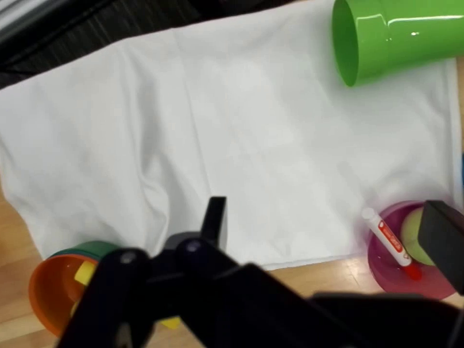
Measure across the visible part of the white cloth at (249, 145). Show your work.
Actual span ≈ 55.9 cm
Edges: (4, 196), (458, 102)
Apparent span = sqrt((458 - 4)^2 + (196 - 102)^2) = 464 px
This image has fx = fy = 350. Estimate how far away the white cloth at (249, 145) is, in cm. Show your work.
Distance from the camera = focal length * actual span / apparent span = 350 * 55.9 / 464 = 42.2 cm
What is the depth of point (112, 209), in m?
0.451
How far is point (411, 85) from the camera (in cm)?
40.0
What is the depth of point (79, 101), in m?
0.426
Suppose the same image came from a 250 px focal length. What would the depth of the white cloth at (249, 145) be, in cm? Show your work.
Distance from the camera = focal length * actual span / apparent span = 250 * 55.9 / 464 = 30.1 cm
